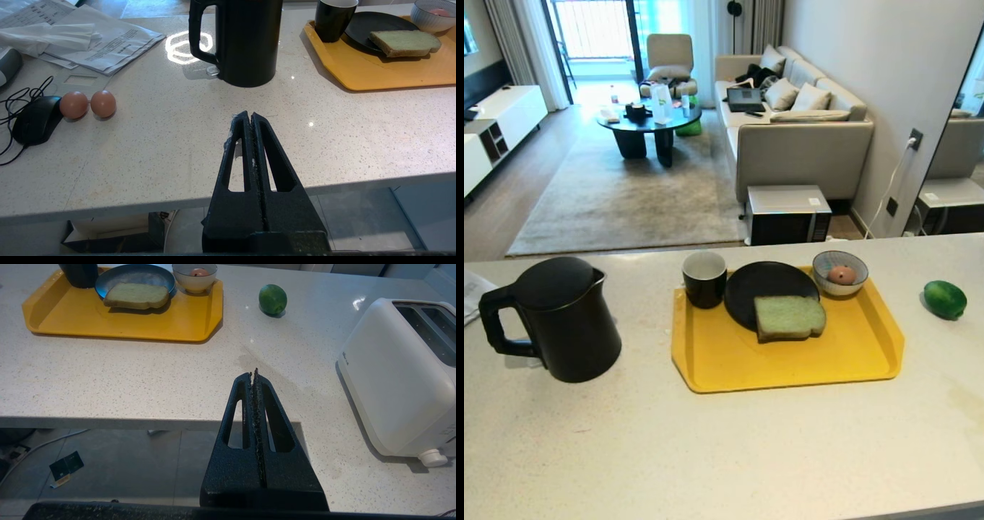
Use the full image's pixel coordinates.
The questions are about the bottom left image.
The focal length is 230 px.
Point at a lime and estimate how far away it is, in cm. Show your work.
Position in the image: (272, 298)
Edge pixels: (258, 297), (287, 303)
Size in the image = sqrt((287 - 258)^2 + (303 - 297)^2) = 30 px
Actual size: about 7.3 cm
Depth = focal length * actual size / size in the image = 230 * 7.3 / 30 = 56.0 cm
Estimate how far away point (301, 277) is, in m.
0.74
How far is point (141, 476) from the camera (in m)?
1.15
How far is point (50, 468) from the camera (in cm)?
112.7
